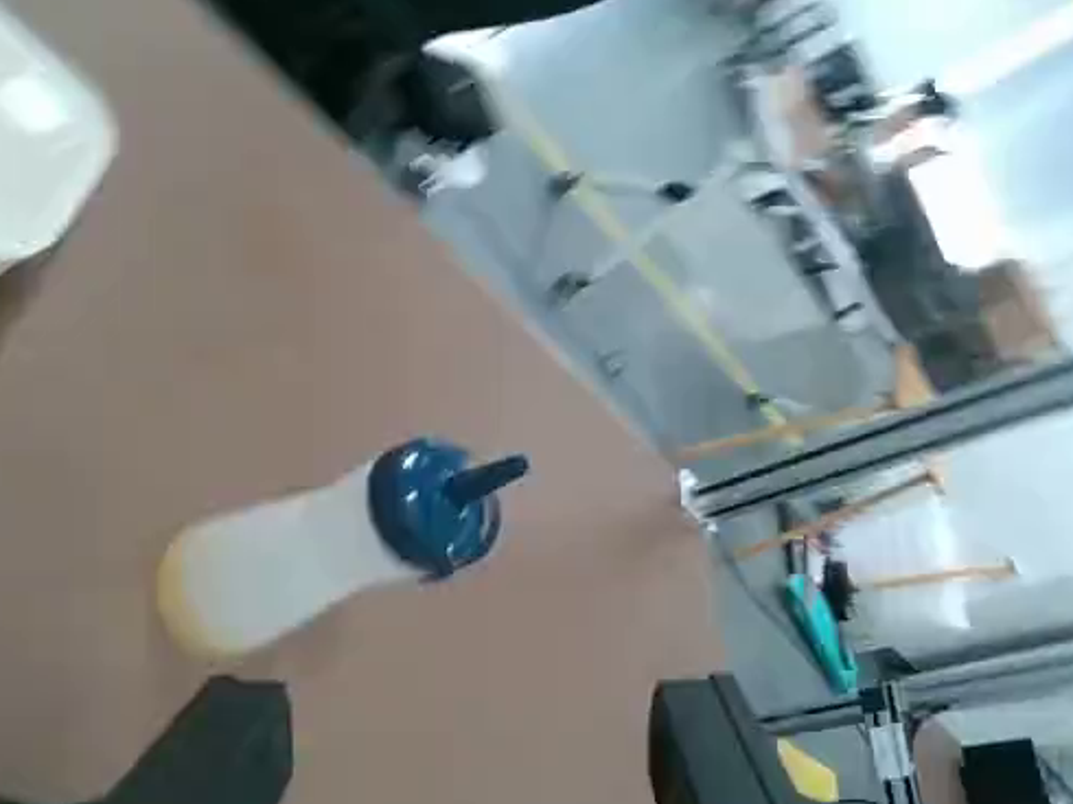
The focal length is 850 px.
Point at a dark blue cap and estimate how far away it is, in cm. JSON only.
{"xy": [432, 504], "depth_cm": 33.6}
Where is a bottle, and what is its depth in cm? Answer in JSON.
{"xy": [248, 575], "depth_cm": 37.7}
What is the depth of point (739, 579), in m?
2.89
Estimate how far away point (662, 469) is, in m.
0.91
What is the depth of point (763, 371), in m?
3.55
